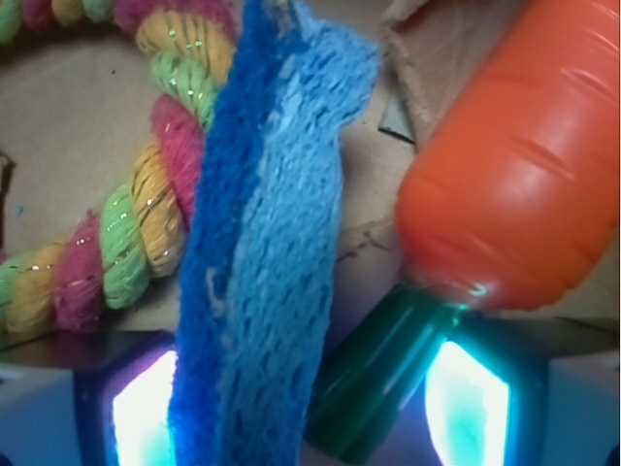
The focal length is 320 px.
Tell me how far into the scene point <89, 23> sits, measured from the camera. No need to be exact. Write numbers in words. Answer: Seventy-six millimetres
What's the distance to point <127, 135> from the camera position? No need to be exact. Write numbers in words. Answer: Seventy-two millimetres
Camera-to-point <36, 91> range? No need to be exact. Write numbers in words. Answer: Seventy-six millimetres
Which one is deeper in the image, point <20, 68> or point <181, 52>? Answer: Point <20, 68>
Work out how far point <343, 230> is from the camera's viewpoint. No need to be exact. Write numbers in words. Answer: Sixty-six millimetres
